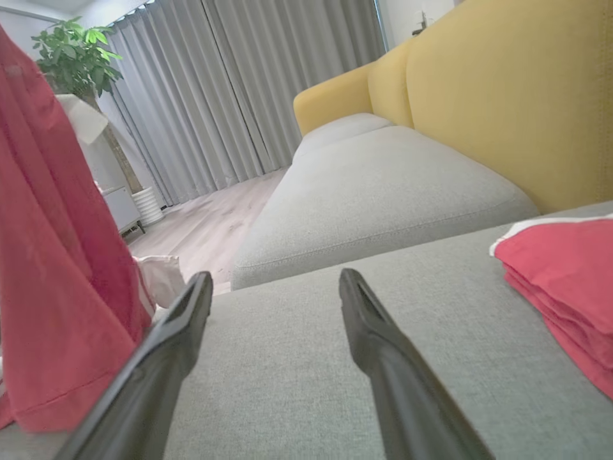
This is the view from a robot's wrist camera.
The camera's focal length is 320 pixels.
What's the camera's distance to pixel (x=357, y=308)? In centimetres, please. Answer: About 8.7 cm.
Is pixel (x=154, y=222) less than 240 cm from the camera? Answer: No
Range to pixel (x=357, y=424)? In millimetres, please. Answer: The depth is 188 mm.
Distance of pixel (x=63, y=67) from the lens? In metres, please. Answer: Estimated at 2.557 m.
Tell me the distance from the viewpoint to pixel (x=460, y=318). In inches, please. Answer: About 9.9 in.
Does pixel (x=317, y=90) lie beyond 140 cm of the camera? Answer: Yes
